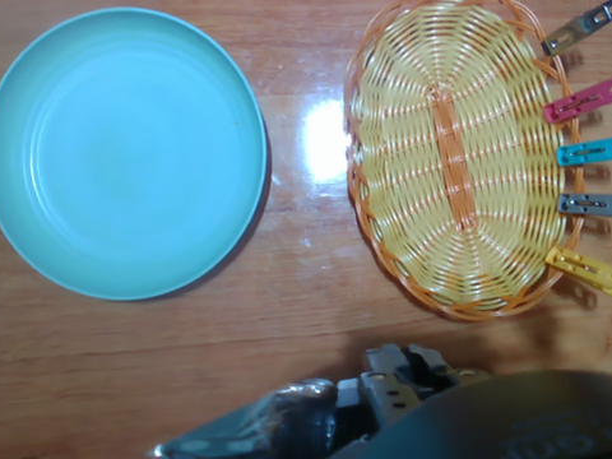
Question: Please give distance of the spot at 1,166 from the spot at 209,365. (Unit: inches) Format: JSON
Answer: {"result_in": 8.1}

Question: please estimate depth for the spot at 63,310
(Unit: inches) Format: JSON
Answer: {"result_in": 16.9}

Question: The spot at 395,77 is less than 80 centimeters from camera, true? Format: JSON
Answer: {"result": true}

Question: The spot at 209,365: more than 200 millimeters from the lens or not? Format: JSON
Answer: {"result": true}

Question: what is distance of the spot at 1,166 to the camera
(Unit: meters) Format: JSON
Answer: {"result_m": 0.413}

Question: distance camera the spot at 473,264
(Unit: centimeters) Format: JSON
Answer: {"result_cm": 40.9}

